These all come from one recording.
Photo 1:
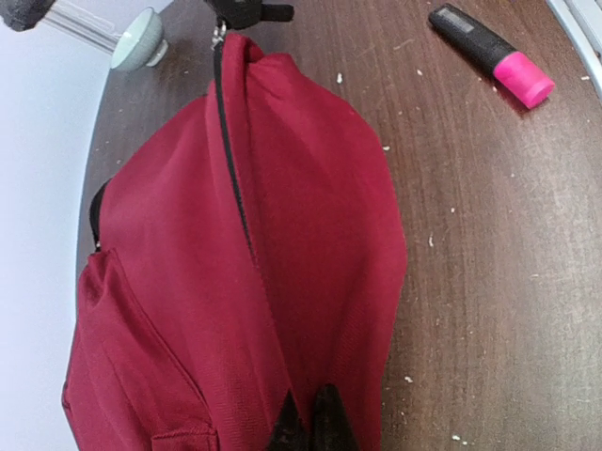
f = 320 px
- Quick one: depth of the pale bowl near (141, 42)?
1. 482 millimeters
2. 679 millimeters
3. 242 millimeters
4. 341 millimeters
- 4
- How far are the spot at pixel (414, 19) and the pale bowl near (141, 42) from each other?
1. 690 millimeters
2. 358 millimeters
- 2
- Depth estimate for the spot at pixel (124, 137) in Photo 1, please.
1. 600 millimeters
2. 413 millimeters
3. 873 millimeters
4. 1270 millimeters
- 2
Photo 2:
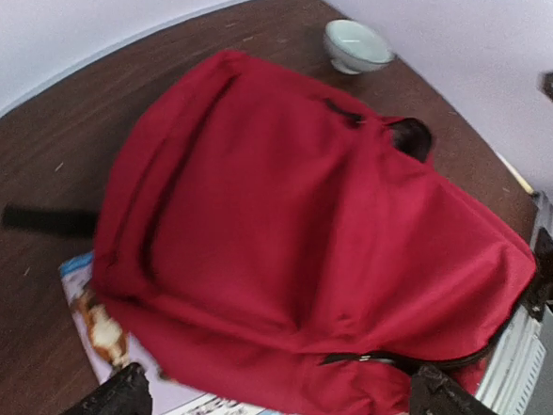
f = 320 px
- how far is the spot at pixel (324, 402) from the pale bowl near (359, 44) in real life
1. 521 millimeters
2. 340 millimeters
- 1
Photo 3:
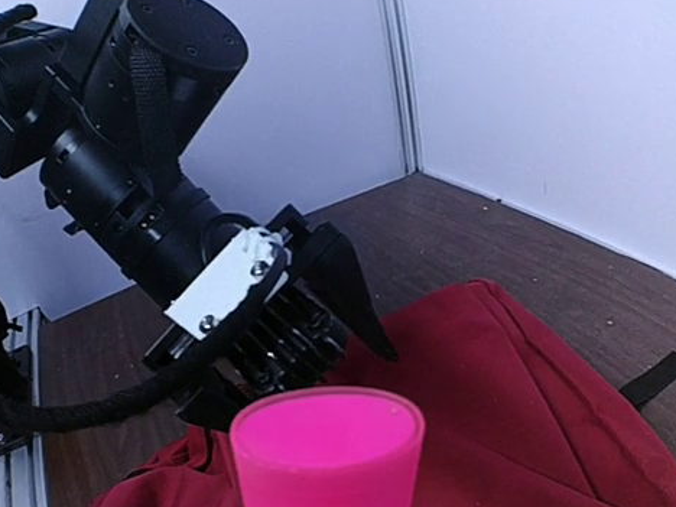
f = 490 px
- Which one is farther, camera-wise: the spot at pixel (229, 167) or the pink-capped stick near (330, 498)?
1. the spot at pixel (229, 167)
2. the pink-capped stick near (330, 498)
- 1
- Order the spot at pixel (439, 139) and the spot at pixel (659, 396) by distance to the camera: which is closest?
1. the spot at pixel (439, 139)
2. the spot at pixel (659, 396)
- 2
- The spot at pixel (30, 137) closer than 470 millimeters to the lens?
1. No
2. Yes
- 2
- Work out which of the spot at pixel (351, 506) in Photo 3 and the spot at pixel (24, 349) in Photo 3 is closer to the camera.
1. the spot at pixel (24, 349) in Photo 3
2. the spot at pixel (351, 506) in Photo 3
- 2
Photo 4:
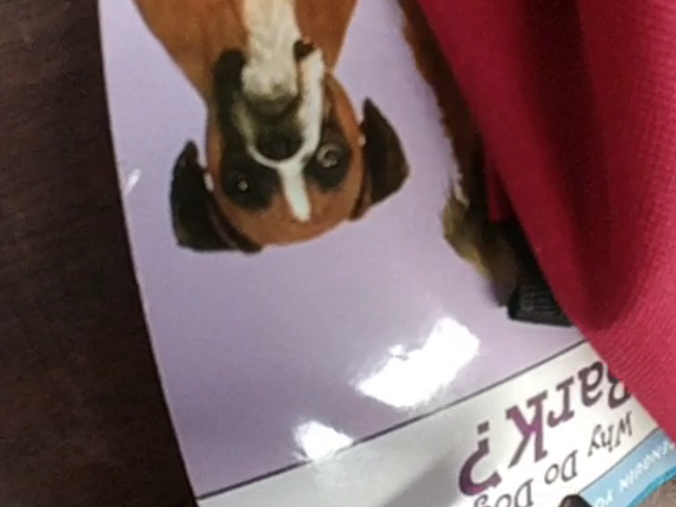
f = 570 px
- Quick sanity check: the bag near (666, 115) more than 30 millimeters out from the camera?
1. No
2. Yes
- 2
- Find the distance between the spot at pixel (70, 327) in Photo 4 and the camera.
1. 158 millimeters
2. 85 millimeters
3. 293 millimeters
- 2
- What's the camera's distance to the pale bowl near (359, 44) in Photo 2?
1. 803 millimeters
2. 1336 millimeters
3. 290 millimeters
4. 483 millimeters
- 4
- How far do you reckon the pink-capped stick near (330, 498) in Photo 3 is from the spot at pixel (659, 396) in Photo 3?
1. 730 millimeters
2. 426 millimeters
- 2
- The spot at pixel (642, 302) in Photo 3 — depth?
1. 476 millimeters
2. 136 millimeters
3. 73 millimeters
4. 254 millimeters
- 1
